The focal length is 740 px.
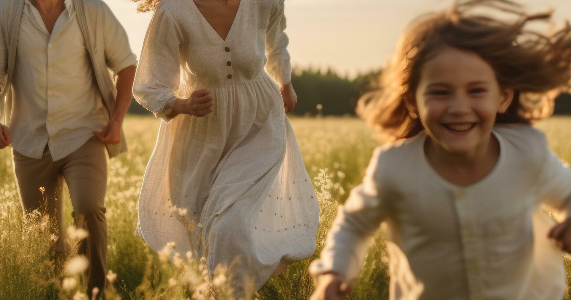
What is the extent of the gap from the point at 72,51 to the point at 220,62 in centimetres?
117

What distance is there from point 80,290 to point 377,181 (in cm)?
145

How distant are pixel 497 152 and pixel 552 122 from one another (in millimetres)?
24353

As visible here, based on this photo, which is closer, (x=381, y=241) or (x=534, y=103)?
(x=534, y=103)

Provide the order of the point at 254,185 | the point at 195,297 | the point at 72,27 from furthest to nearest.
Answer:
the point at 72,27 > the point at 254,185 > the point at 195,297

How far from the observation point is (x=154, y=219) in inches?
169

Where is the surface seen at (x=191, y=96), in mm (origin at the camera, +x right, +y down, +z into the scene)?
(-470, -267, 3744)

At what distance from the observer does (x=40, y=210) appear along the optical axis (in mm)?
4866

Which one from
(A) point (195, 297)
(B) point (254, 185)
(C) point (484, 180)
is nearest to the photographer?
(C) point (484, 180)

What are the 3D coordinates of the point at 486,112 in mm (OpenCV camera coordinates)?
(599, -113, 2191)

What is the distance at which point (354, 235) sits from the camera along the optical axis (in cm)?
229

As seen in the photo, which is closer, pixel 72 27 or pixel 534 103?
pixel 534 103

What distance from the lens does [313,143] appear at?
12.3 meters

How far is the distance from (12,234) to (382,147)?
2682mm

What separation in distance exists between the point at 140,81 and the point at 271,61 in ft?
2.76

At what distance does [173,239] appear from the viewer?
13.9 feet

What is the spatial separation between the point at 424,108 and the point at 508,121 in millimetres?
433

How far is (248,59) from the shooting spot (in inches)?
162

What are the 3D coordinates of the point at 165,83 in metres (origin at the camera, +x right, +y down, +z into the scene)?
(-0.66, -0.36, 4.09)

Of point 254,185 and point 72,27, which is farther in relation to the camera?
point 72,27

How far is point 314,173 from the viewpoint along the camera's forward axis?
8.33 m

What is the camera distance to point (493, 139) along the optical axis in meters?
2.37

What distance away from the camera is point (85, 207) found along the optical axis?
4472 millimetres
